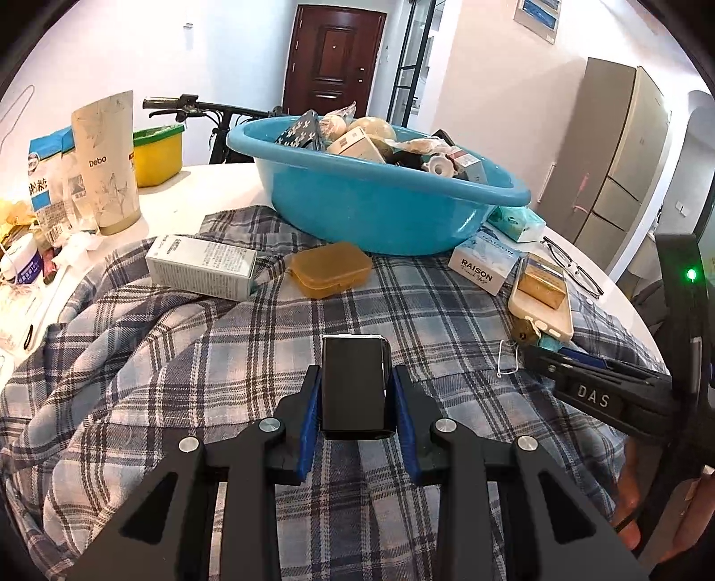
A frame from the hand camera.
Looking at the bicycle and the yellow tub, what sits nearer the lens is the yellow tub.
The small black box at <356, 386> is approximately 0.03 m in width.
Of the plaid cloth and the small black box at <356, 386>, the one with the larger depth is the plaid cloth.
